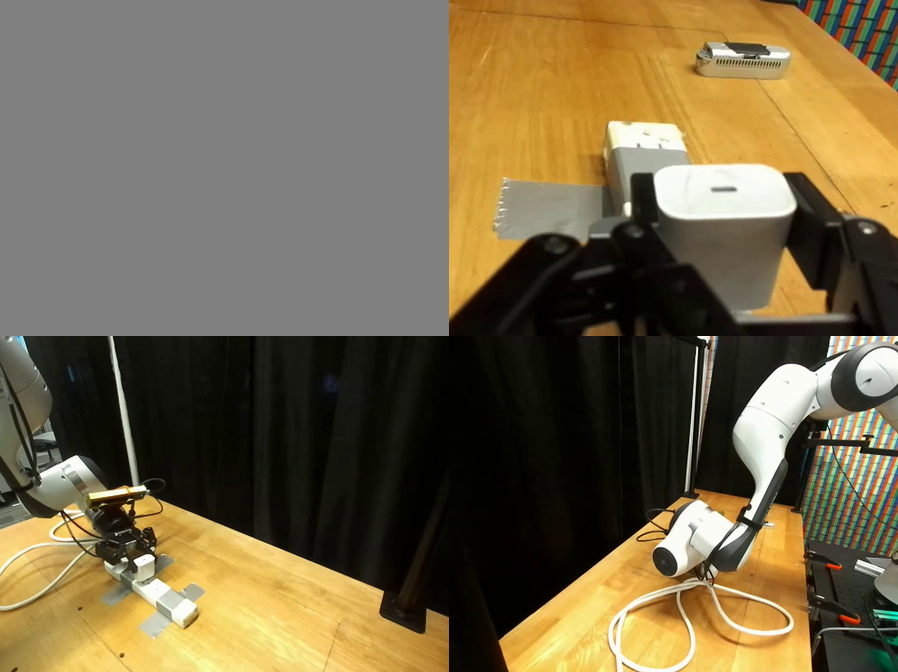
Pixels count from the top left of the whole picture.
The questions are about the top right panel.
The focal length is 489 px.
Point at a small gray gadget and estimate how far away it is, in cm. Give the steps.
Location: (741, 66)
Opposite edges: (696, 58), (789, 62)
Span in pixels = √((789 - 696)² + (62 - 58)²) = 93 px
Physical span ≈ 8.7 cm
Distance from the camera = focal length · physical span / span in pixels = 489 · 8.7 / 93 = 45.7 cm
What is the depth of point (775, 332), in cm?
9.5
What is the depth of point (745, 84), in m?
0.435
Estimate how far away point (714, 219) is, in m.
0.142
